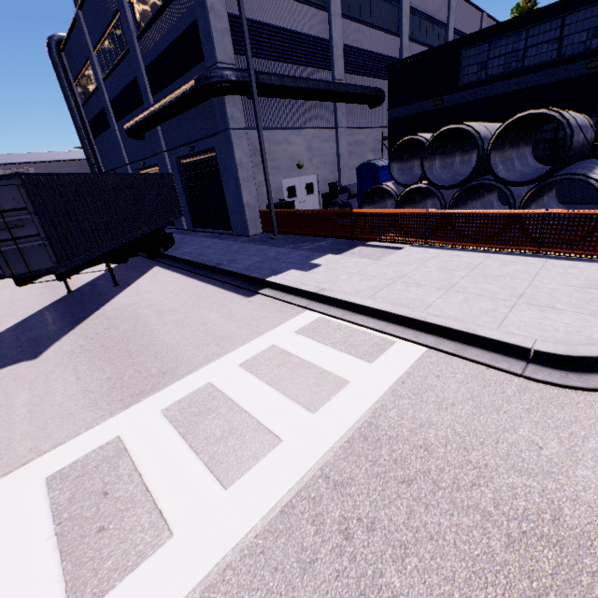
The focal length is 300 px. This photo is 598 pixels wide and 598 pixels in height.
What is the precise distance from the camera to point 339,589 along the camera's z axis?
7.75ft

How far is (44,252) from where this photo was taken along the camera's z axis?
24.8ft

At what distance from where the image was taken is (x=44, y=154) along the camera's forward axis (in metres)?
49.7

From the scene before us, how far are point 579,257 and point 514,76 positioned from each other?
37.1 feet

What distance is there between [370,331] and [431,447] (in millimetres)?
2693

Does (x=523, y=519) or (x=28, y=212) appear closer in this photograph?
(x=523, y=519)

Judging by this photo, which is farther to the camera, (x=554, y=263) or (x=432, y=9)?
(x=432, y=9)

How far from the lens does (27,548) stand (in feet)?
9.61

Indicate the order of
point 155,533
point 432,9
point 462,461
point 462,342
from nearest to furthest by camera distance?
point 155,533, point 462,461, point 462,342, point 432,9

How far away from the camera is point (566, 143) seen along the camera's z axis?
803cm

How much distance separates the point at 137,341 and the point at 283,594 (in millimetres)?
5707

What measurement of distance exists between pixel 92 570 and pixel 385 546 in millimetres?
2626

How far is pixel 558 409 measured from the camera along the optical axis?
12.0 feet

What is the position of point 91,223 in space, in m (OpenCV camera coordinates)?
(-6.50, -2.35, 9.34)

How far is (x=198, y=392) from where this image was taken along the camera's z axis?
4781mm

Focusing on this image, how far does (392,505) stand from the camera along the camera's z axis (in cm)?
288

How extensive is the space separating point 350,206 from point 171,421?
52.3ft

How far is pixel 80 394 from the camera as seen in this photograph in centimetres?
511

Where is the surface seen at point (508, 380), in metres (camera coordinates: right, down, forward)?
(2.95, 1.15, 4.21)

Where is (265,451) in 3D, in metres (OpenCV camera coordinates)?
(-0.40, 1.85, 3.62)

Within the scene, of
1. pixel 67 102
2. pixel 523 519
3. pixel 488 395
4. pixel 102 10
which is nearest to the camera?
pixel 523 519

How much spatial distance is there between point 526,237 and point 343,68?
642 inches

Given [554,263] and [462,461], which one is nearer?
[462,461]
